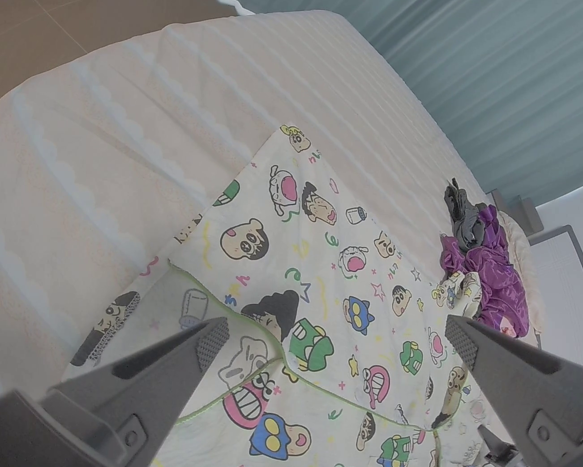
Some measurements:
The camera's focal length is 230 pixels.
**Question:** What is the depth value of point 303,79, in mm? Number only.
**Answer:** 379

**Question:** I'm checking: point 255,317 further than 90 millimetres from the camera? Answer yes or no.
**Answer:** yes

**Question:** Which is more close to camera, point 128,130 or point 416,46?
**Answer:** point 128,130

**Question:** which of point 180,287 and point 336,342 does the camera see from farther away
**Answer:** point 336,342

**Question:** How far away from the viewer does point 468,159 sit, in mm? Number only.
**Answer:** 1244

